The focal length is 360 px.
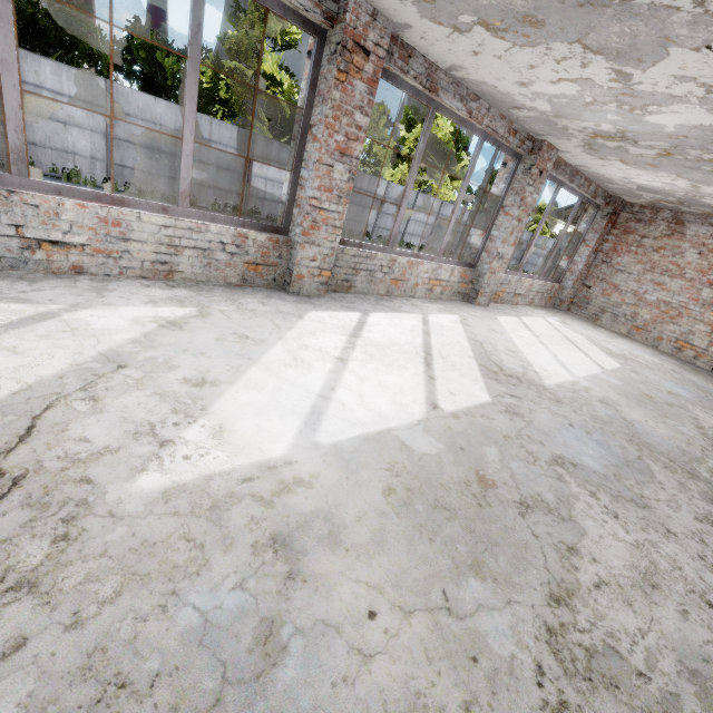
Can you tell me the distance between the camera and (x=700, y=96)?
3.50m

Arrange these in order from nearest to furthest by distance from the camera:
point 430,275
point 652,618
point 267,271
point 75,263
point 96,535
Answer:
point 96,535
point 652,618
point 75,263
point 267,271
point 430,275

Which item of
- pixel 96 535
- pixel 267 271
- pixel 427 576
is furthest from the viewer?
pixel 267 271

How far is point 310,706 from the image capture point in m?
1.14

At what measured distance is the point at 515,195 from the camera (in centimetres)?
689

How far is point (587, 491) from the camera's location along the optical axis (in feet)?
8.67

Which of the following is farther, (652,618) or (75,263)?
(75,263)

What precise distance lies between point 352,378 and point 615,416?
326 centimetres

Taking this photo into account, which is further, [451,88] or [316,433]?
[451,88]

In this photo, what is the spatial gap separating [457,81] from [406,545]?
19.2ft

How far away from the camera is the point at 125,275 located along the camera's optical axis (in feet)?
12.4

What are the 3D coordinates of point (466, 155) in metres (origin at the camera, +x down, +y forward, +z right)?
(-18.00, 31.91, 9.82)

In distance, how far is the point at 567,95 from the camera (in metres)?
4.38

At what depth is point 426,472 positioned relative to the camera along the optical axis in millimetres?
2324

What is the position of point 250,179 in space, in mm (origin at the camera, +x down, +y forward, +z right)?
(-8838, 17844, -5325)

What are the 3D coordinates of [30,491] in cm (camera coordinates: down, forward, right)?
(57, 151, -138)

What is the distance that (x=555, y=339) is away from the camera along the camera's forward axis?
6.95 metres

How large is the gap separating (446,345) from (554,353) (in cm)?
243

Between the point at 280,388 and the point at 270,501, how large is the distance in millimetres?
1071

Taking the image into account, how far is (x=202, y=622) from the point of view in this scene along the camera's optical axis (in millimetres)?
1265

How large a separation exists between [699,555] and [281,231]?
16.2 ft

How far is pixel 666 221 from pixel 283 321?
34.6 ft
